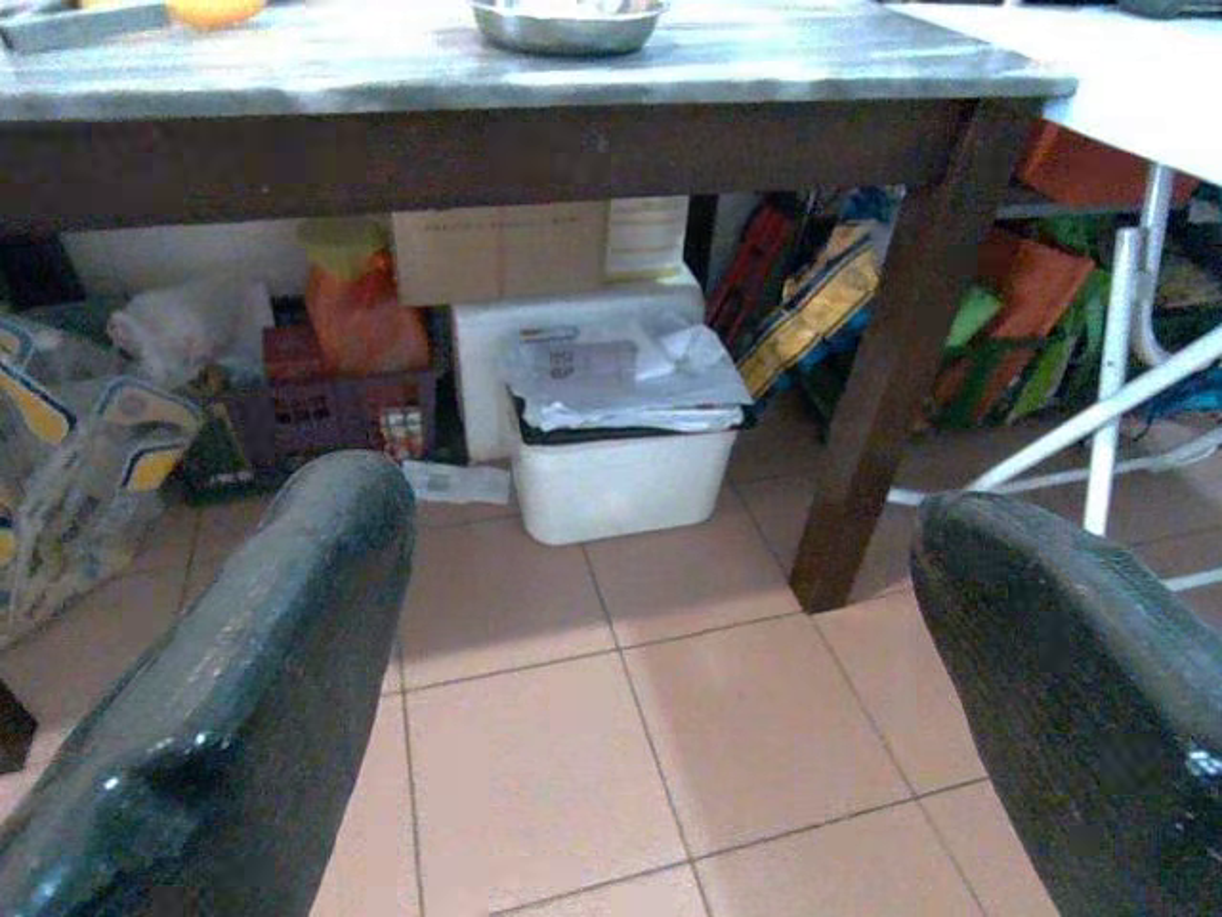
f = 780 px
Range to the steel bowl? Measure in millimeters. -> ~539 millimeters.
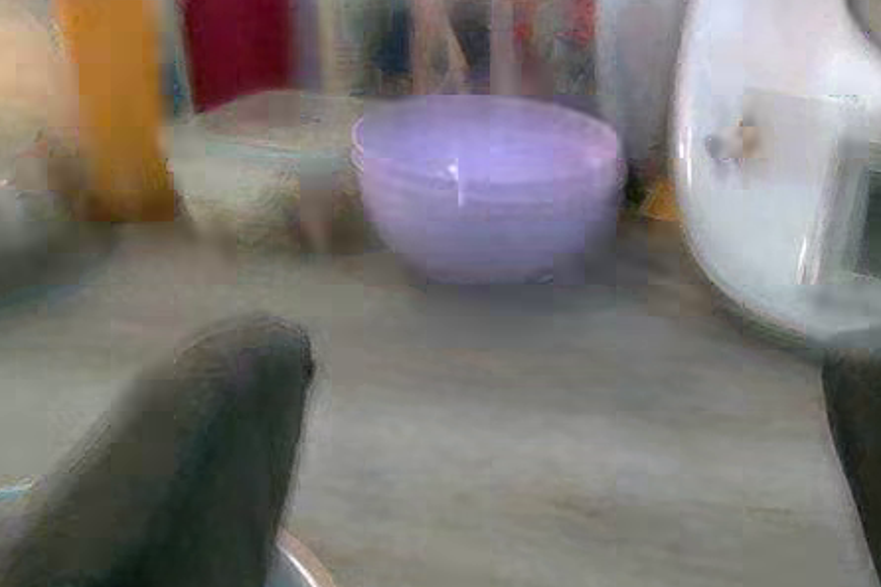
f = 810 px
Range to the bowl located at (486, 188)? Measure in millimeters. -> ~350 millimeters.
